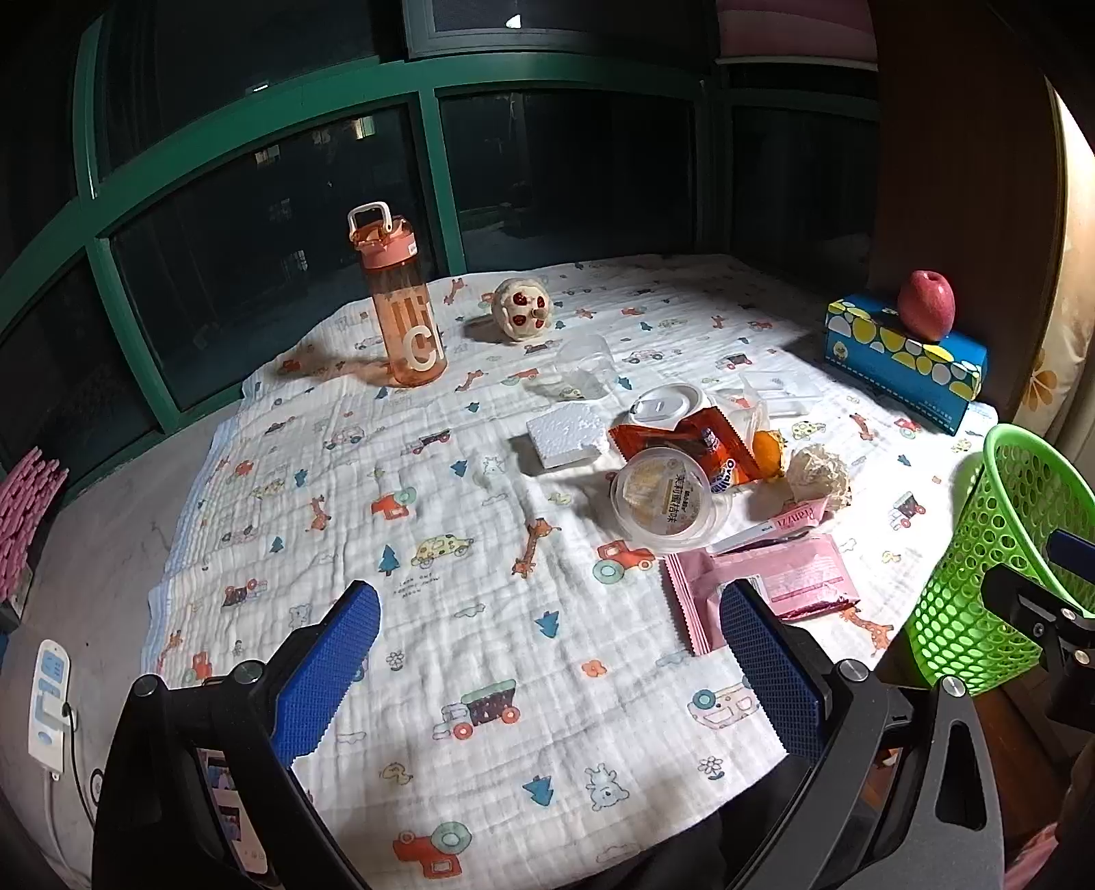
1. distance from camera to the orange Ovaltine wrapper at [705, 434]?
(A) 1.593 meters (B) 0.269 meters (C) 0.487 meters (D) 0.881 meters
(B) 0.269 meters
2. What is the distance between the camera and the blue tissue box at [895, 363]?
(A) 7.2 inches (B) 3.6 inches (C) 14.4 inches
(C) 14.4 inches
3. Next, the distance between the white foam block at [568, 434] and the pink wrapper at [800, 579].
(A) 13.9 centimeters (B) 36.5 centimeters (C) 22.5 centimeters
(C) 22.5 centimeters
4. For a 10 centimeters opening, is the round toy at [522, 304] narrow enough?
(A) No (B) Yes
(B) Yes
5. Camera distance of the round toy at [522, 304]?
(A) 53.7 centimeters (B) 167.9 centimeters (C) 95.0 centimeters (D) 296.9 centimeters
(A) 53.7 centimeters
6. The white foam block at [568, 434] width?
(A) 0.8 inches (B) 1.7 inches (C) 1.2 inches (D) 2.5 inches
(D) 2.5 inches
